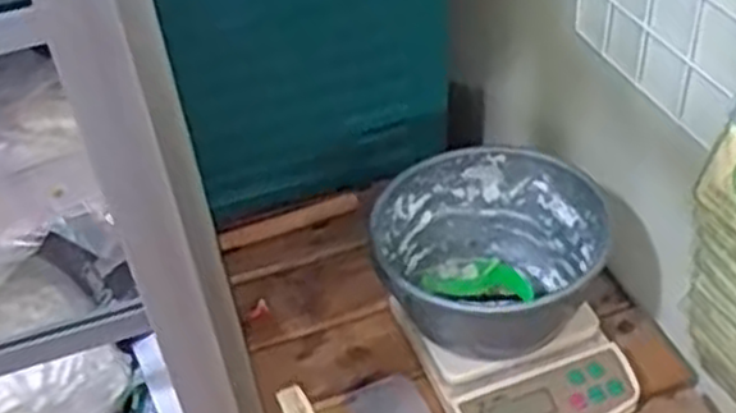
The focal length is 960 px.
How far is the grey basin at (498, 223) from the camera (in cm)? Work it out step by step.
Opposite edges: (369, 248), (609, 248)
Actual size ≈ 20.5 cm
Size in pixels = 609 - 369 = 240 px
Depth = focal length * actual size / size in pixels = 960 * 20.5 / 240 = 82.0 cm
